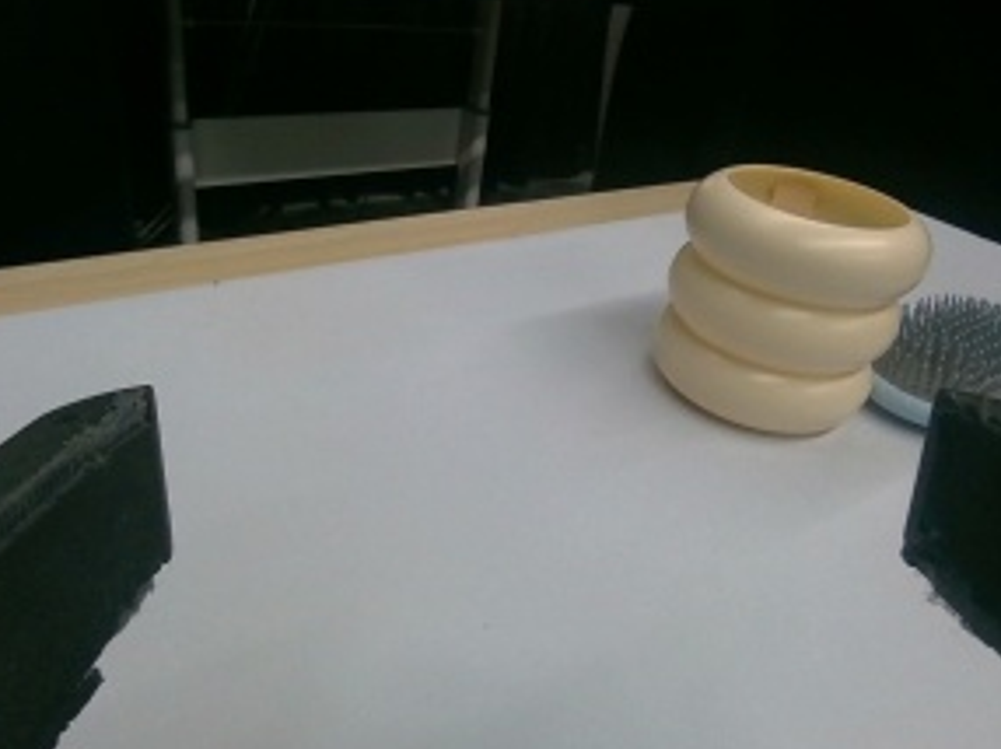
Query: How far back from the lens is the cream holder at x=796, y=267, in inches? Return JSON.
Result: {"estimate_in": 11.8}
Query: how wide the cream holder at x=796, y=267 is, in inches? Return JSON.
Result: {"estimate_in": 3.8}
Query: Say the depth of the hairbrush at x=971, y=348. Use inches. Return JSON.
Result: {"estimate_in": 14.9}
